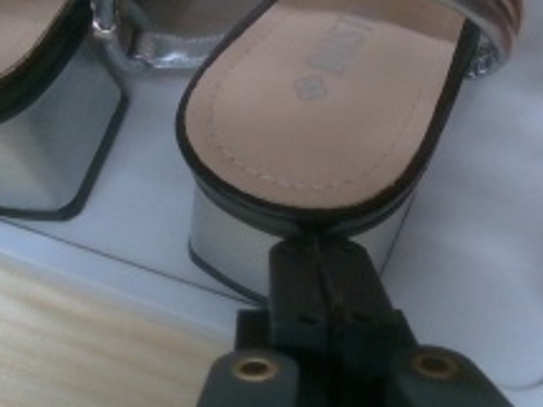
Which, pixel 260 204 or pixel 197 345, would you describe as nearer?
pixel 260 204

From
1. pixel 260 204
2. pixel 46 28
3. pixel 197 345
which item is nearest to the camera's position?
pixel 260 204

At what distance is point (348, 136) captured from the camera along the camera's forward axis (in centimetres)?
10.6

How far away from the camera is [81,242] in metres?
0.157

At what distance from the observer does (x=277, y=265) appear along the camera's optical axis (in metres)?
0.087

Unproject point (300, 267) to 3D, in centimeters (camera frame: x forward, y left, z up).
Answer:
(8.7, -0.5, -1.0)

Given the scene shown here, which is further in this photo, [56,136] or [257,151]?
[56,136]

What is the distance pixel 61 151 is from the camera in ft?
0.490

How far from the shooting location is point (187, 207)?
0.526 ft

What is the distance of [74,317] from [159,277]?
31 mm

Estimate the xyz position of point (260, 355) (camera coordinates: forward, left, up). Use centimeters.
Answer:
(7.2, 0.2, -2.0)

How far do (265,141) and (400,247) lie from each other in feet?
0.208

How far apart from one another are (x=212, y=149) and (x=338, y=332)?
4.7 centimetres

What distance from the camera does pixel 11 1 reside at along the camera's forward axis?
0.135 meters

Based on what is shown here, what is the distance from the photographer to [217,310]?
14.4cm

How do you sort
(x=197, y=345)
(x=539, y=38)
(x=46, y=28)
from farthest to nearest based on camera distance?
1. (x=539, y=38)
2. (x=197, y=345)
3. (x=46, y=28)

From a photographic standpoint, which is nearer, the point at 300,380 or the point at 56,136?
the point at 300,380

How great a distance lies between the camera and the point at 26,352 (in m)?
0.152

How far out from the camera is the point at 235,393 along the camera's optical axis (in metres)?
0.064

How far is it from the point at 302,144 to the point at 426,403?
56mm

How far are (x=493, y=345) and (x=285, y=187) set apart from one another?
2.97 inches

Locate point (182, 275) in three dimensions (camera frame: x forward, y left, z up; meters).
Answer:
(0.149, 0.025, -0.020)

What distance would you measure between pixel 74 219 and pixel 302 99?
0.085 meters
